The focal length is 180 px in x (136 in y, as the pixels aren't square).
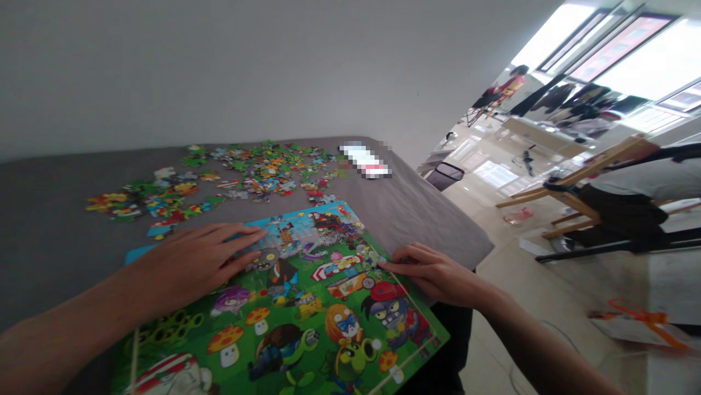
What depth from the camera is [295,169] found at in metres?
0.374

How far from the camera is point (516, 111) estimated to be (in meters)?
3.422

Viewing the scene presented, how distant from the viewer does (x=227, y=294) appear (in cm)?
20.3

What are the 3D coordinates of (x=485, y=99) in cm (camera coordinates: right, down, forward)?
(206.3, -208.9, 278.7)

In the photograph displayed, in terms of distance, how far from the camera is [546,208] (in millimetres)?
1571

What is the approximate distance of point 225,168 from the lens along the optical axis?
0.329m

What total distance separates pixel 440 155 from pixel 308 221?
4.564ft

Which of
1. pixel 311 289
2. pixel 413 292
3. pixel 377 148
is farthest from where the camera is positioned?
pixel 377 148

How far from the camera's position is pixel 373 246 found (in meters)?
0.290

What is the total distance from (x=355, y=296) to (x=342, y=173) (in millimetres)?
305

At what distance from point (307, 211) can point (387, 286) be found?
0.198m

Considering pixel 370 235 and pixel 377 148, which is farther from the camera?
pixel 377 148

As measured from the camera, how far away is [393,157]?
48.7 cm

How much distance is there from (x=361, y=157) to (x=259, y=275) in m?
0.382

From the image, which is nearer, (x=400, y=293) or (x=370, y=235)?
(x=400, y=293)

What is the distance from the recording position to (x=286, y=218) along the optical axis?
0.291 metres

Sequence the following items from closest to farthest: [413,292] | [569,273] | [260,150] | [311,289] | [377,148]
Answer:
1. [311,289]
2. [413,292]
3. [260,150]
4. [377,148]
5. [569,273]

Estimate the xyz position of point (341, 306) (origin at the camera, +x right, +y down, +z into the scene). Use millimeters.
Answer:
(-17, 181, 219)

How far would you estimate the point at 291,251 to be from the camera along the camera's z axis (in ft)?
0.834

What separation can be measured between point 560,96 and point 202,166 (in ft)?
15.820

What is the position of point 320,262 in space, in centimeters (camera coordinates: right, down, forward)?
(-5.1, 12.3, 25.2)

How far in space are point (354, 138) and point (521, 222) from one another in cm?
162.3

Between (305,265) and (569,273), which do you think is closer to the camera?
(305,265)
